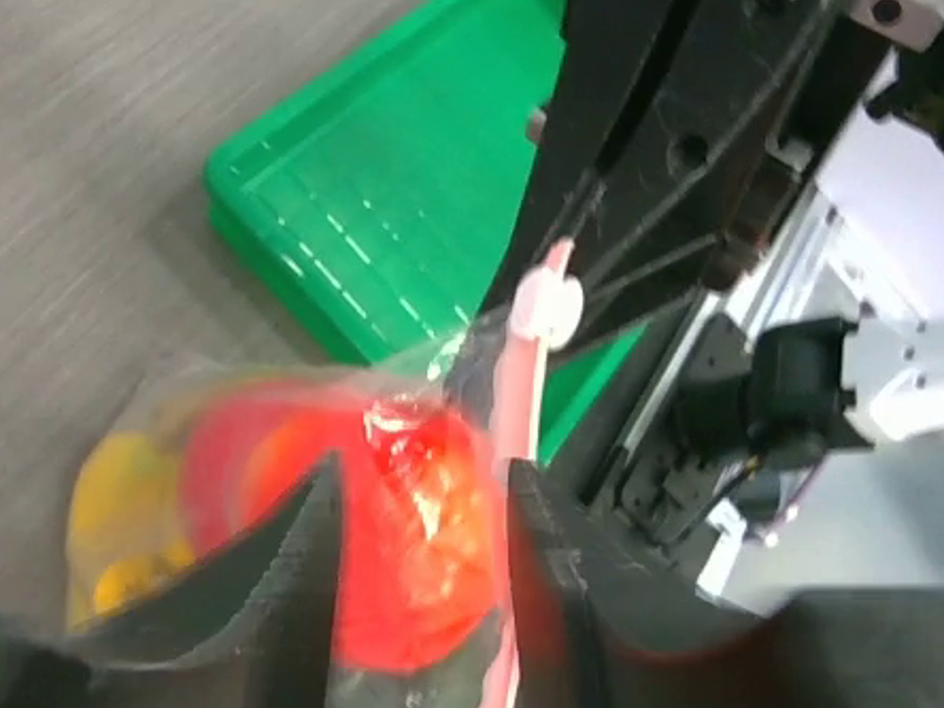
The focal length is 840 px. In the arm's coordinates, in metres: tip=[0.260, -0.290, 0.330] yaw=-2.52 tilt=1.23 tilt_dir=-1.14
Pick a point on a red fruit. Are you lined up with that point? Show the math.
Red fruit: at (417, 564)
Where the gripper would land, going straight down: (136, 573)
Offset right in the image ≈ 0.023 m
Offset up in the image ≈ -0.013 m
Image right, in the arm's axes = (cos(yaw), sin(yaw)) = (cos(-2.52), sin(-2.52)) = (-0.813, -0.582)
Image up, in the arm's axes = (-sin(yaw), cos(yaw)) = (0.582, -0.813)
Move = offset right · image right + offset up · image up = 0.023 · (-0.813, -0.582) + (-0.013) · (0.582, -0.813) = (-0.026, -0.003) m
New position = tip + move = (0.260, -0.290) + (-0.026, -0.003) = (0.234, -0.293) m
Distance to move = √((-0.026)² + (-0.003)²) = 0.026 m
Lined up (within 0.02 m)? 0.026 ≥ 0.02, so no
